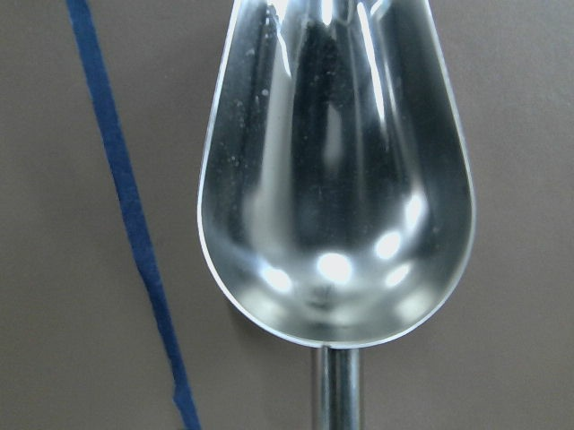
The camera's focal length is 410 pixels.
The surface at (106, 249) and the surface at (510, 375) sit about 19.9 cm from each other.
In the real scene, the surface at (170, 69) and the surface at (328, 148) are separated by 7.9 cm, point to point.
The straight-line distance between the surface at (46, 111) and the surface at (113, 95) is 3.1 cm.
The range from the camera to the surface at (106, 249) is 19.1 cm.
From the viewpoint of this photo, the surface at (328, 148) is 17.6 cm away.
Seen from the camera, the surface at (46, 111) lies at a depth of 18.6 cm.
